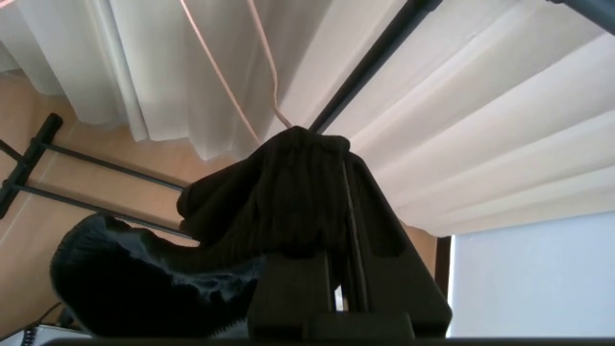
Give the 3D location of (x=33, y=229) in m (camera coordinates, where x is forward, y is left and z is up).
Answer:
(1.026, 0.907, -0.189)

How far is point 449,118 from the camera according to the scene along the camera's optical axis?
2.425 feet

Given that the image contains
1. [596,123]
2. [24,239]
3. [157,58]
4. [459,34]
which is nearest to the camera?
[459,34]

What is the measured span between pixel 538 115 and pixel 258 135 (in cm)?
74.1

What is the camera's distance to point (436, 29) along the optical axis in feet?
1.79

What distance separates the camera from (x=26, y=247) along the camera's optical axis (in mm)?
1004

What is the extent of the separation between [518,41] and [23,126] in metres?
1.50

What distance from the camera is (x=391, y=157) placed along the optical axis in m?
0.96

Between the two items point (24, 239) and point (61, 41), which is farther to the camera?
point (24, 239)

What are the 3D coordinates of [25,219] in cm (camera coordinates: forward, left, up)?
(102.7, 93.3, -15.7)

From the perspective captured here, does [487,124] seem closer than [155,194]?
Yes

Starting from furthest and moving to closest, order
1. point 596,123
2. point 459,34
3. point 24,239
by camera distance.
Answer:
point 24,239 > point 596,123 > point 459,34

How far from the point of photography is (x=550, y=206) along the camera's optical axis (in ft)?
3.30

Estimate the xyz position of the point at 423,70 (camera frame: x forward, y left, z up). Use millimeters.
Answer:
(623, -232, 203)

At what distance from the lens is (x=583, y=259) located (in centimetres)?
95.0

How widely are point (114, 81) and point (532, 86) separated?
1.01 metres

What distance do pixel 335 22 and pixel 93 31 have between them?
0.62 meters

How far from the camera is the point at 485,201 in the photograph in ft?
3.58

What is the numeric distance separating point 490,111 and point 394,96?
207 mm

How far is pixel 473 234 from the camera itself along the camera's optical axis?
138.6 cm

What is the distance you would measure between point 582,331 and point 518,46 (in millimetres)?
876

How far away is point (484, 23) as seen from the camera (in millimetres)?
497

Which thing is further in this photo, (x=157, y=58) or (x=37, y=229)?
(x=37, y=229)
